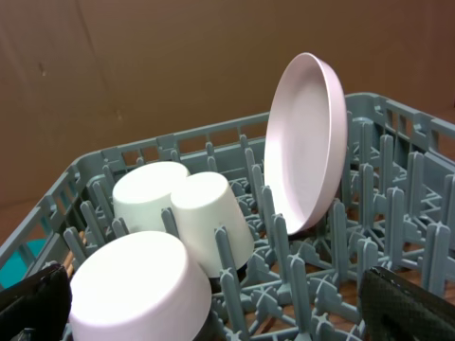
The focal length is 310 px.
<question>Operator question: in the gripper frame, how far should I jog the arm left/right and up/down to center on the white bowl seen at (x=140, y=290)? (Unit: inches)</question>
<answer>2.1 in left and 3.8 in down</answer>
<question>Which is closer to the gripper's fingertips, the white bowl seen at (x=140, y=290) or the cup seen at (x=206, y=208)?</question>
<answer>The white bowl</answer>
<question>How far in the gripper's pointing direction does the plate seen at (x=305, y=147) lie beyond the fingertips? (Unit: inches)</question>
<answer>9.7 in</answer>
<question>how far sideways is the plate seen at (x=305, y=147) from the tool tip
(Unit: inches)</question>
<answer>3.9 in right</answer>
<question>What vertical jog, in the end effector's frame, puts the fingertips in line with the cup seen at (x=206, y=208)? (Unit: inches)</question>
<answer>2.8 in down</answer>
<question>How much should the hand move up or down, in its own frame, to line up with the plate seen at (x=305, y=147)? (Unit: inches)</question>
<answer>1.9 in down</answer>
